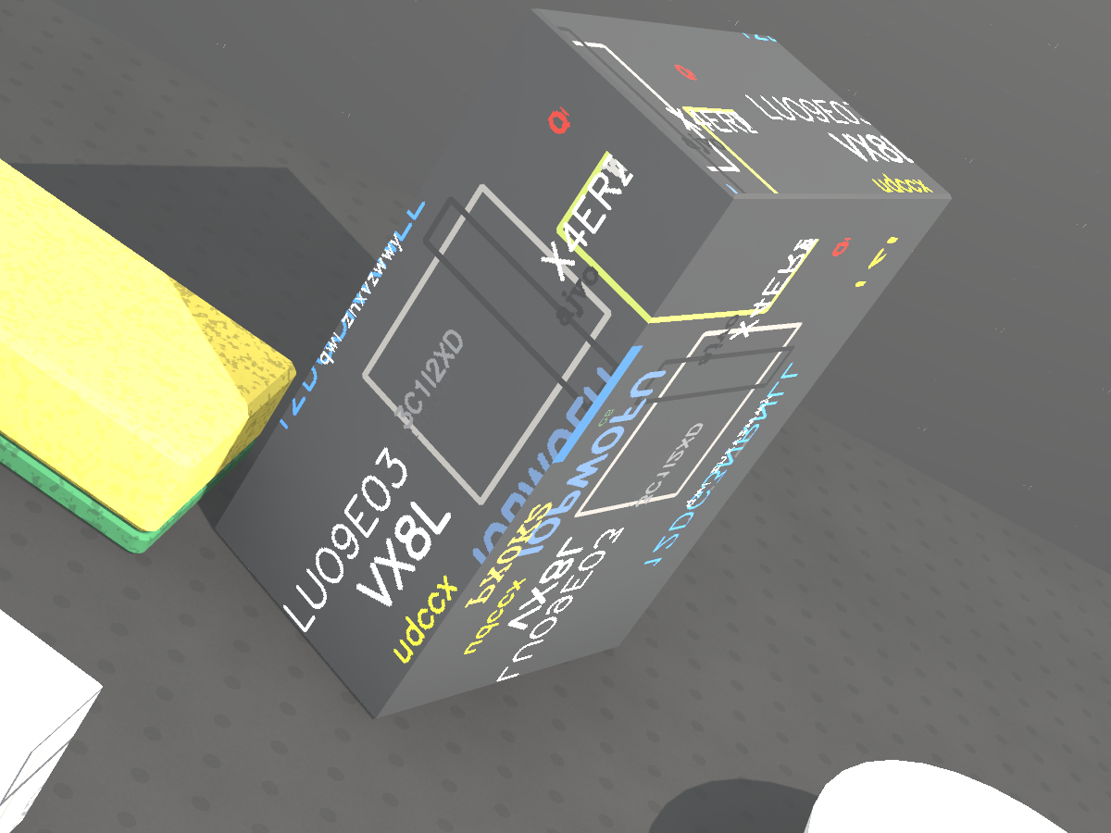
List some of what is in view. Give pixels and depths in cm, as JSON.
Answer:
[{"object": "box", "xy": [571, 352], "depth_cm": 45.7}]

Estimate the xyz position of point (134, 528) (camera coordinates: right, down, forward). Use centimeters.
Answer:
(-9.5, 2.5, 49.6)

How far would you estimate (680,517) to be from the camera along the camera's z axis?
54.0 cm

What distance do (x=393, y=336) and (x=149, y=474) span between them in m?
0.06

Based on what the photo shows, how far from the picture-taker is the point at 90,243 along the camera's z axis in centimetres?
53.6

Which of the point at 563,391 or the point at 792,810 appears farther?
the point at 792,810

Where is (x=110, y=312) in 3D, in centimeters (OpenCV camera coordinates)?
(-10.5, -2.5, 51.6)

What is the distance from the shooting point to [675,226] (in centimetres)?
44.0

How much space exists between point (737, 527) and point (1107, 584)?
19.0 centimetres

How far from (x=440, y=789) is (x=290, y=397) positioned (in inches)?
5.51

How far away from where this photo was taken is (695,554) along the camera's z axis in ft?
2.11

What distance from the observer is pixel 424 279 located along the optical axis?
1.571 ft

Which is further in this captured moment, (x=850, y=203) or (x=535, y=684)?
(x=535, y=684)

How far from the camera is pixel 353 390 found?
493 mm

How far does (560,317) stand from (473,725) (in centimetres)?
11.3

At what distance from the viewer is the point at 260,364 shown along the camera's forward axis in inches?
21.04

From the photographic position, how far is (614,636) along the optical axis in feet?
1.87
